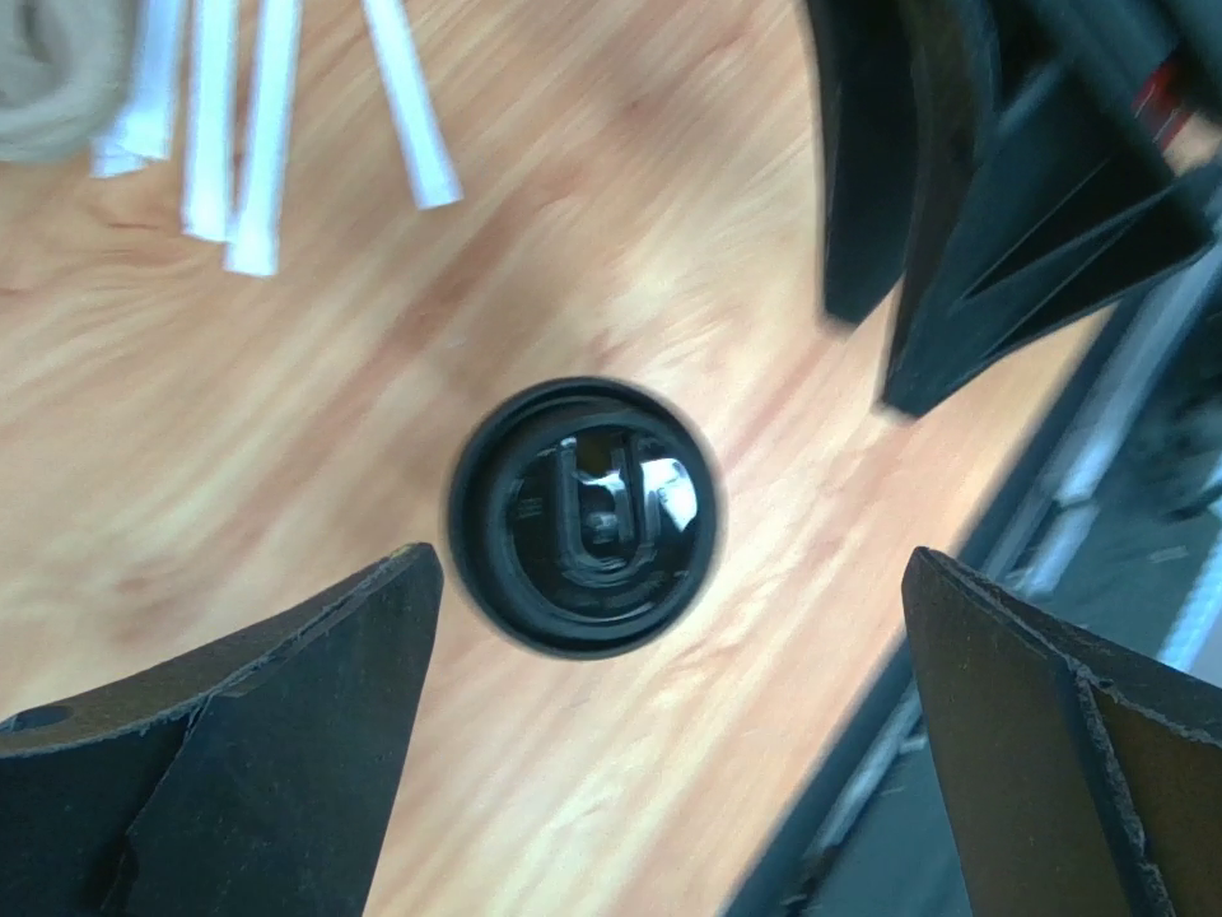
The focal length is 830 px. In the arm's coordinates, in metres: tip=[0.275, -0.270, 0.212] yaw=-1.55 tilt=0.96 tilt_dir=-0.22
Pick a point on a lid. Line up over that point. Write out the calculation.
Lid: at (586, 516)
Where the gripper would land: (564, 544)
Gap right in the image ≈ 0.006 m
Gap up in the image ≈ 0.009 m
Image right, in the arm's axes = (cos(yaw), sin(yaw)) = (cos(-1.55), sin(-1.55)) = (0.021, -1.000)
Image up, in the arm's axes = (-sin(yaw), cos(yaw)) = (1.000, 0.021)
Move = gap right × image right + gap up × image up = 0.006 × (0.021, -1.000) + 0.009 × (1.000, 0.021) = (0.009, -0.006) m
Target = tip + move = (0.275, -0.270) + (0.009, -0.006) = (0.284, -0.276) m
Distance to move = √(0.009² + (-0.006)²) = 0.011 m
Lined up before the move (within 0.02 m)? 0.011 < 0.02, so yes
